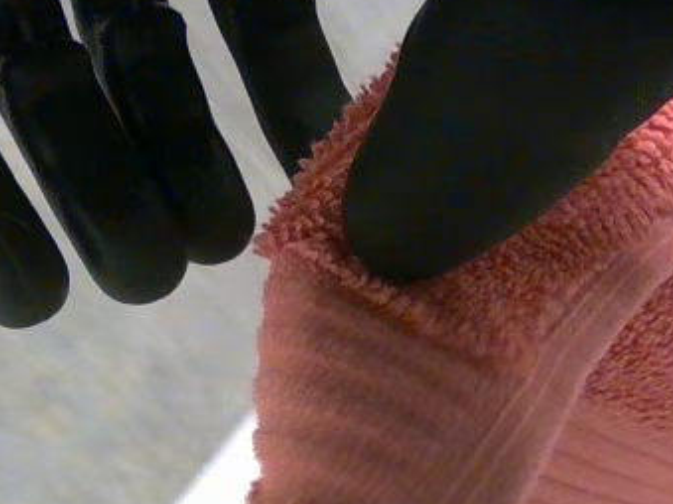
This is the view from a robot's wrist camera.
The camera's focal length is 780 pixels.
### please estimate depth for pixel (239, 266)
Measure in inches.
29.0 in

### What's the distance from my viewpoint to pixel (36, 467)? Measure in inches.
26.0 in

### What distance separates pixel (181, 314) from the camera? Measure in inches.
28.1 in

